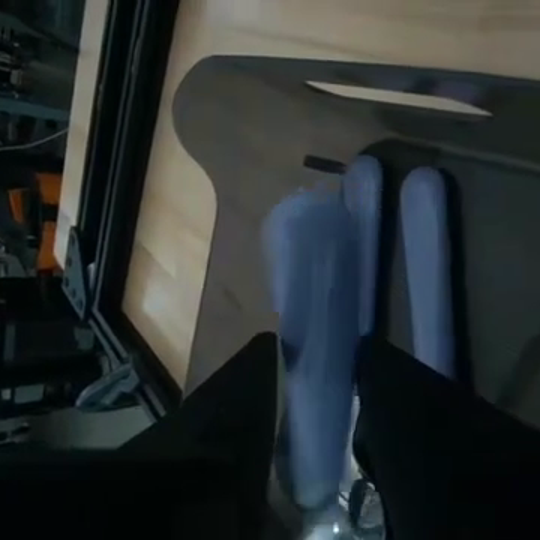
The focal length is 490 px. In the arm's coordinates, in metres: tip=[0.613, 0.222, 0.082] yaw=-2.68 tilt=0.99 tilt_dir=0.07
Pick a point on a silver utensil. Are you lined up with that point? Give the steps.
Silver utensil: at (315, 257)
Going straight down, the gripper lands at: (327, 359)
Offset right in the image ≈ 0.004 m
Offset up in the image ≈ 0.022 m
Image right, in the arm's axes = (cos(yaw), sin(yaw)) = (cos(-2.68), sin(-2.68)) = (-0.895, -0.445)
Image up, in the arm's axes = (-sin(yaw), cos(yaw)) = (0.445, -0.895)
Move = offset right · image right + offset up · image up = 0.004 · (-0.895, -0.445) + 0.022 · (0.445, -0.895) = (0.006, -0.021) m
Goal = tip + move = (0.613, 0.222) + (0.006, -0.021) = (0.619, 0.201) m
Distance to move = √(0.006² + (-0.021)²) = 0.022 m
Lined up (within 0.02 m)? 0.022 ≥ 0.02, so no
